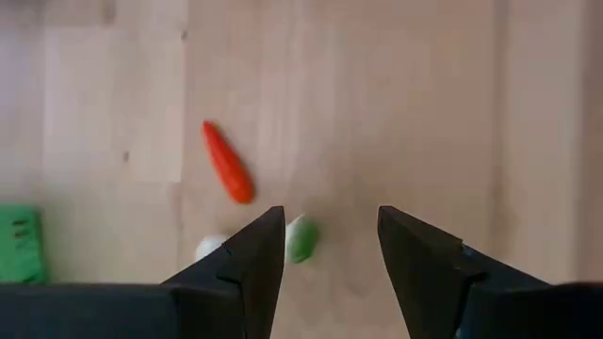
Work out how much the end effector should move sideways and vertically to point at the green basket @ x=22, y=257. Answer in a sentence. To center the green basket @ x=22, y=257 on the tool axis, the gripper moves 0.18 meters to the left and 0.05 meters down.
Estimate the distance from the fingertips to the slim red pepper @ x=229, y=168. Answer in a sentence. The separation between the fingertips and the slim red pepper @ x=229, y=168 measures 0.09 meters.
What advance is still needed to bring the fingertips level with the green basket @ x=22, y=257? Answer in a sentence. The green basket @ x=22, y=257 lies ahead of the gripper tips, along the gripper axis, by 0.05 meters.
